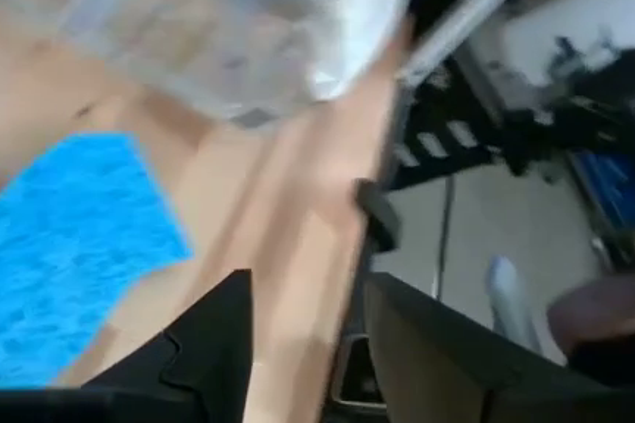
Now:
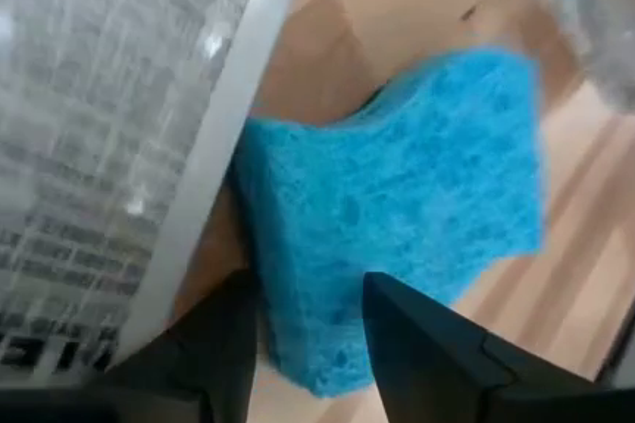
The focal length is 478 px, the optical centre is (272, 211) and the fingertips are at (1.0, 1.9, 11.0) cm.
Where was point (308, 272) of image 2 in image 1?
out of view
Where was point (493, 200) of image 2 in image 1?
[122, 233]
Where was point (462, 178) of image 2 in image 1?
[82, 226]
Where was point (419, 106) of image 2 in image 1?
[16, 189]
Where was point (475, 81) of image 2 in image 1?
[71, 160]
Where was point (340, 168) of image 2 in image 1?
out of view
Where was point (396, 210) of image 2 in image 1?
[17, 263]
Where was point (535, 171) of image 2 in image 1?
[161, 202]
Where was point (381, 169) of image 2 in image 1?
out of view
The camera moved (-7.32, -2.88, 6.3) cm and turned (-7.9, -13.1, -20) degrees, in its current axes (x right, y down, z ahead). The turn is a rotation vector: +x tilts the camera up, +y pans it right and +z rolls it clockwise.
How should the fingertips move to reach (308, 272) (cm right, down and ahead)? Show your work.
Match in image 1: out of view, so can't triangulate
Depth by eye ≈ 9.5 cm
Right of the camera = (x - centre x) · depth / focal length = (308 - 272) · 9.5 / 478 = 0.7 cm
Down from the camera = (y - centre y) · depth / focal length = (272 - 211) · 9.5 / 478 = 1.2 cm
Offset = (right, down, depth) - fingertips = (0.7, 1.2, 9.5) - (1.0, 1.9, 11.0) = (-0.3, -0.7, -1.5) cm
Between the fingers? maybe
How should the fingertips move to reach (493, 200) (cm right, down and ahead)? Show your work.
Match in image 1: (122, 233)
Lens distortion: small
Corrected for the turn = (122, 233) rotated by (7.9, 13.1, 20) degrees = (246, 136)
Parallax in x = 246 - 493 = -247 px
Pixels from centre = 246 - 272 = -26 px
Depth = (focal length · move right - pixels from centre · move ahead) / parallax = (478 · (-7.32) - (-26) · 6.3) / (-247) = (-3498.96 - (-163.8)) / (-247) = -3335.16 / (-247) = 13.5 cm
Right of the camera = (x - centre x) · depth / focal length = (493 - 272) · 13.5 / 478 = 6.2 cm
Down from the camera = (y - centre y) · depth / focal length = (200 - 211) · 13.5 / 478 = -0.3 cm
Offset = (right, down, depth) - fingertips = (6.2, -0.3, 13.5) - (1.0, 1.9, 11.0) = (5.2, -2.2, 2.5) cm
Between the fingers? no
